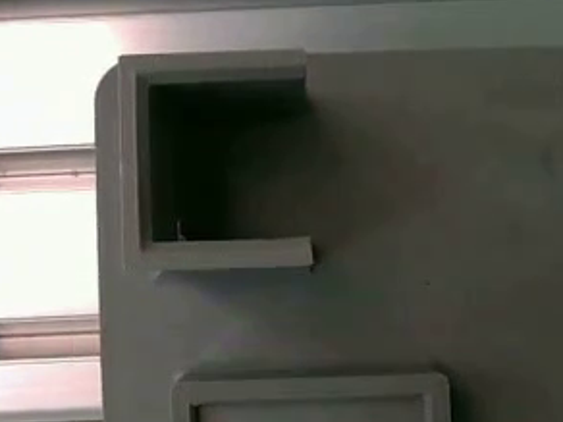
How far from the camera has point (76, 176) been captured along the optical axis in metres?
0.182

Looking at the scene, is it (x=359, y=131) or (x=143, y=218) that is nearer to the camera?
(x=143, y=218)

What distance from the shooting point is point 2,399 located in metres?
0.178

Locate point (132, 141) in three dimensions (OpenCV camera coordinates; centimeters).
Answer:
(-2.6, -1.2, 13.4)

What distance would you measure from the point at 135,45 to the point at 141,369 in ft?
0.248

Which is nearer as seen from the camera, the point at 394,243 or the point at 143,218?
the point at 143,218

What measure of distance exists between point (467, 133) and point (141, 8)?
0.271 feet

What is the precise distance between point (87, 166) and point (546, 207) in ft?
0.351

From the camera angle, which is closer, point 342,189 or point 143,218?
point 143,218

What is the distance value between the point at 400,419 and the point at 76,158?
9.6 centimetres

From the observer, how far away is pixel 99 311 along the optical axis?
172 millimetres

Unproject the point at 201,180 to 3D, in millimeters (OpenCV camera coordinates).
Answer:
(-18, -7, 170)

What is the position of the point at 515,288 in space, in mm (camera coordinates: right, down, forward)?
(53, 17, 170)

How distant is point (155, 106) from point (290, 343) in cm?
6.3

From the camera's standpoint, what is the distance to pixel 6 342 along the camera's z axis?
181 mm

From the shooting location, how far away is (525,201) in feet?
0.560

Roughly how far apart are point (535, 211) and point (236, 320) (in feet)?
0.235

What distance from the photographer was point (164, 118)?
148 millimetres

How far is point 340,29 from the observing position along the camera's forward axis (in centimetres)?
18.1

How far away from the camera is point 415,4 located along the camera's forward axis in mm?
181

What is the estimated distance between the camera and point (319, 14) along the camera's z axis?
0.594 ft
